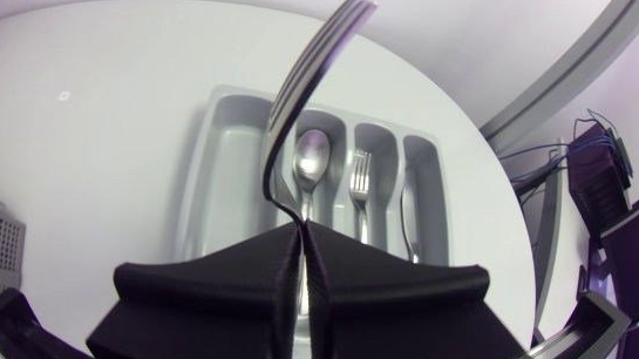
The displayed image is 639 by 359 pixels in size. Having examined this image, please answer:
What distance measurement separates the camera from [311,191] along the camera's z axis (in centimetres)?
29.4

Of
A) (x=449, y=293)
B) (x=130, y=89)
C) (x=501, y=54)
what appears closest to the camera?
(x=449, y=293)

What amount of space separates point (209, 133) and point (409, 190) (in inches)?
10.18

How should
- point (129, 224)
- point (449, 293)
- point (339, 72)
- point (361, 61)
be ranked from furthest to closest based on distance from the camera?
point (361, 61), point (339, 72), point (129, 224), point (449, 293)

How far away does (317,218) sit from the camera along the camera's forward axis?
288mm

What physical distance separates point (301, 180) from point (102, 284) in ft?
0.82

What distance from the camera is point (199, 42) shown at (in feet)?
1.12

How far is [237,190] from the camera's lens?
277mm

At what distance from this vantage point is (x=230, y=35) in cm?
36.6

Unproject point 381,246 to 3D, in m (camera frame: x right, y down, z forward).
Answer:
(0.070, 0.076, 0.288)

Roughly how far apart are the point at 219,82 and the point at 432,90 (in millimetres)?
389

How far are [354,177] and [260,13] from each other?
34.6 cm

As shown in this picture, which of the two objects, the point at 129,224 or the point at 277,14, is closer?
the point at 129,224

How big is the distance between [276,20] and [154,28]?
219 millimetres

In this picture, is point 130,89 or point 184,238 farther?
point 130,89

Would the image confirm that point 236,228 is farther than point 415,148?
No

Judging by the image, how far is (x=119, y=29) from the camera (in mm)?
302

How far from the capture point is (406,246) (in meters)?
0.31

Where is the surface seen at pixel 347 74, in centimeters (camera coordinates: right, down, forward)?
(4.7, -16.9, 40.7)

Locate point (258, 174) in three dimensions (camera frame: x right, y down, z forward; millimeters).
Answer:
(-68, -5, 291)

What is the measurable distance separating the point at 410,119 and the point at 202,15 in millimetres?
402

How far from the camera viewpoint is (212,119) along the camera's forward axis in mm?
239

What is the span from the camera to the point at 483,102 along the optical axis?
0.71 metres
